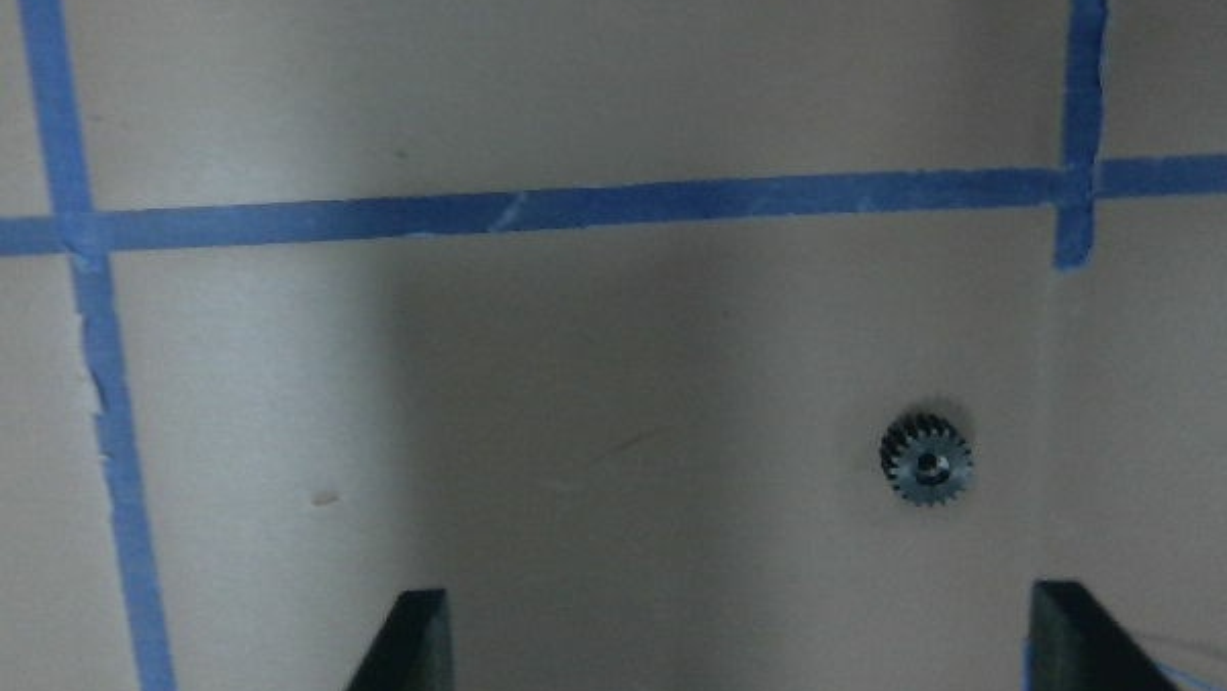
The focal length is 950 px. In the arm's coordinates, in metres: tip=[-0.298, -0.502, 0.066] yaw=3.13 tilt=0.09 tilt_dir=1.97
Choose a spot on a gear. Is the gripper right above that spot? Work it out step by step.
Gear: at (925, 456)
Spot straight below the gripper: (697, 422)
Gap right in the image ≈ 0.058 m
Gap up in the image ≈ -0.010 m
Image right, in the arm's axes = (cos(yaw), sin(yaw)) = (cos(3.13), sin(3.13)) = (-1.000, 0.012)
Image up, in the arm's axes = (-sin(yaw), cos(yaw)) = (-0.012, -1.000)
Move = gap right × image right + gap up × image up = 0.058 × (-1.000, 0.012) + (-0.010) × (-0.012, -1.000) = (-0.058, 0.011) m
Target = tip + move = (-0.298, -0.502) + (-0.058, 0.011) = (-0.356, -0.491) m
Distance to move = √((-0.058)² + 0.011²) = 0.059 m
Lined up (within 0.02 m)? 0.059 ≥ 0.02, so no
